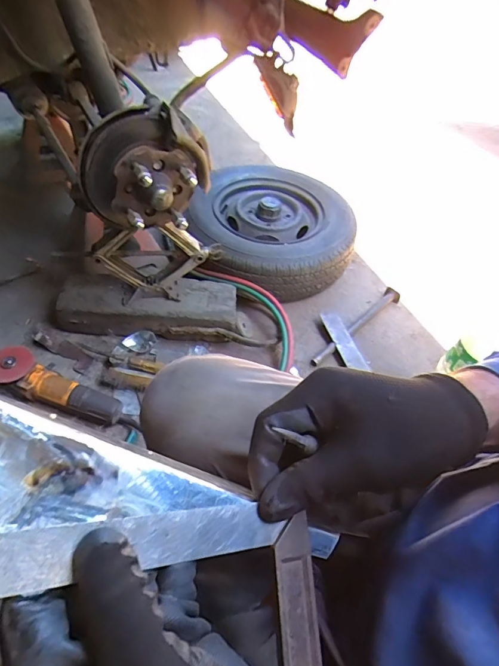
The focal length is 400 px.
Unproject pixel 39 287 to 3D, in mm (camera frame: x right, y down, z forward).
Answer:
(-575, -125, 1103)

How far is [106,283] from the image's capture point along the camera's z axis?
3.217ft

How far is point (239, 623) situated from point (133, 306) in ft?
2.460

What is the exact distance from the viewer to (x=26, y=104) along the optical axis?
0.786 meters

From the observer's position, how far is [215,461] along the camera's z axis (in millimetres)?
347

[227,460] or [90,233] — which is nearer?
[227,460]

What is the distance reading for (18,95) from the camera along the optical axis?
78.0cm

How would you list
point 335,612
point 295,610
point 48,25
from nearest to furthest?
1. point 295,610
2. point 335,612
3. point 48,25

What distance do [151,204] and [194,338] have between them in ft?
1.321

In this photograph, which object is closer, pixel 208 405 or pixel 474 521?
pixel 474 521

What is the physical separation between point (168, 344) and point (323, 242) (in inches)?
19.98

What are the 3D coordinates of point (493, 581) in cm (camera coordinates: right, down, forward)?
(14.9, 15.1, 24.6)

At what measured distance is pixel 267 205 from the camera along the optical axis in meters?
1.181

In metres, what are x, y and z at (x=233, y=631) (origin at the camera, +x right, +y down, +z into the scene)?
(-0.012, 0.226, 0.306)

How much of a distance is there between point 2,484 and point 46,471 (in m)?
0.019

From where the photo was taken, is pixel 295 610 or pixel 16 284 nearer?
pixel 295 610

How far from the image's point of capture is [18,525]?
185 millimetres

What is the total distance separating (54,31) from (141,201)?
1.049 ft

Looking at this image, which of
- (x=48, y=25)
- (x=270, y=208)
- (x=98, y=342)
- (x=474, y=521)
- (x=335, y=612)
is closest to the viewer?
(x=474, y=521)

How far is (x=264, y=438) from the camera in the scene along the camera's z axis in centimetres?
26.3

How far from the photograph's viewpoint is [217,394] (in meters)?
0.357

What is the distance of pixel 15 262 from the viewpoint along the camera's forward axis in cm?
114.1

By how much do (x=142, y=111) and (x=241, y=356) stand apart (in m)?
0.601
